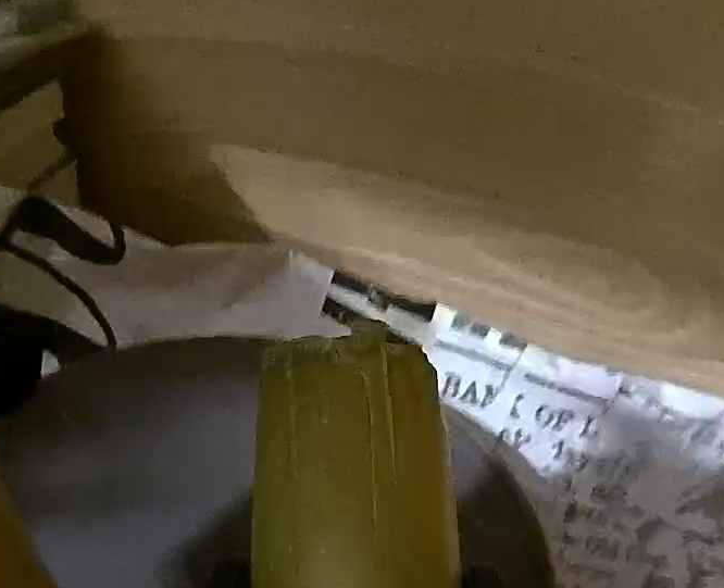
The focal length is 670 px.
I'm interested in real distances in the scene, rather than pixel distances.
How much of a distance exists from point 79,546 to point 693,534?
205 millimetres

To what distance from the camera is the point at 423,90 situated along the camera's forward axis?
21.4 cm

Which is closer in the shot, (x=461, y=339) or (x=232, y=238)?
(x=461, y=339)

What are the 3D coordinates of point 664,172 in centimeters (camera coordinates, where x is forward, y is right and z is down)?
(19.2, 9.3, -4.1)

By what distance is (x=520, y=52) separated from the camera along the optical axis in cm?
19.3

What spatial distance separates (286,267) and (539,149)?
4.10 inches

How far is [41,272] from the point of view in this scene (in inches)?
8.90

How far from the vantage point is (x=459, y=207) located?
0.759ft

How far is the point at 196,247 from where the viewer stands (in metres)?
0.235

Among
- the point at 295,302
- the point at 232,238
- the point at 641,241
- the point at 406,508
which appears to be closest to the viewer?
the point at 406,508

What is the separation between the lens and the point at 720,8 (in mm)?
158

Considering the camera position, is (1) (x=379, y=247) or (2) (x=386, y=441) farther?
(1) (x=379, y=247)

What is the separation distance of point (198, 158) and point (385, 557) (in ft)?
0.686

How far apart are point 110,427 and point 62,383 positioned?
0.084 feet

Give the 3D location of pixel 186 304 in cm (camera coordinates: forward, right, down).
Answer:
(24.7, -6.6, 0.3)

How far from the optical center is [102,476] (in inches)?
7.92

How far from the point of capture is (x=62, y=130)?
27.1 centimetres

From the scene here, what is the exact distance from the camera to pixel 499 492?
19.5 cm

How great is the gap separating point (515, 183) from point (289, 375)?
0.427 feet

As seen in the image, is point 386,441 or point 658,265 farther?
point 658,265

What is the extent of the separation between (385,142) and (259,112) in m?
0.050

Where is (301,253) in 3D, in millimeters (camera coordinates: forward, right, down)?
(257, -23, -16)

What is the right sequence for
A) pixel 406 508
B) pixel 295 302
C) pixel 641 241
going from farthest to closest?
pixel 295 302 > pixel 641 241 > pixel 406 508
